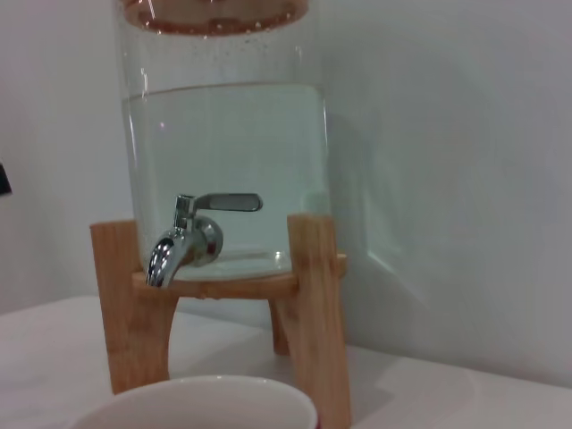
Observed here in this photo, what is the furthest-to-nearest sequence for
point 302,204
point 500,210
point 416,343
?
1. point 416,343
2. point 500,210
3. point 302,204

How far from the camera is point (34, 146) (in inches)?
33.42

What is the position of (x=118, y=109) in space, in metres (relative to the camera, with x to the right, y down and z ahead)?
(-0.228, -0.142, 0.715)

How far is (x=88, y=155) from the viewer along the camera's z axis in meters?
0.773

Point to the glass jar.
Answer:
(225, 161)

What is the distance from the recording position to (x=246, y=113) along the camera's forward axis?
361mm

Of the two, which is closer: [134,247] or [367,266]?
[134,247]

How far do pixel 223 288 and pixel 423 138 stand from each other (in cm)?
21.0

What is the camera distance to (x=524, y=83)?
15.67 inches

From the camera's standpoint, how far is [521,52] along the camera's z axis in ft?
1.299

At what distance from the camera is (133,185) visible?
40.0 cm

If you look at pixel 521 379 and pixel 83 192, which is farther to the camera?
pixel 83 192

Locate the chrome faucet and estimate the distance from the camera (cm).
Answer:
(189,236), 33.9 cm

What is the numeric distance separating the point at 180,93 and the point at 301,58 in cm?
9.2

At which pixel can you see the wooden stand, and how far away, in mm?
(308, 308), 360 mm

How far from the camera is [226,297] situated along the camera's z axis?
0.366 meters

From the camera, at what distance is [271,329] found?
23.25 inches

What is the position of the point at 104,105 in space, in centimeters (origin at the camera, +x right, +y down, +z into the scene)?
(-25.3, -15.0, 73.3)

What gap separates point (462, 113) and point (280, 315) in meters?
0.211

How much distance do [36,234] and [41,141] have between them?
0.507ft
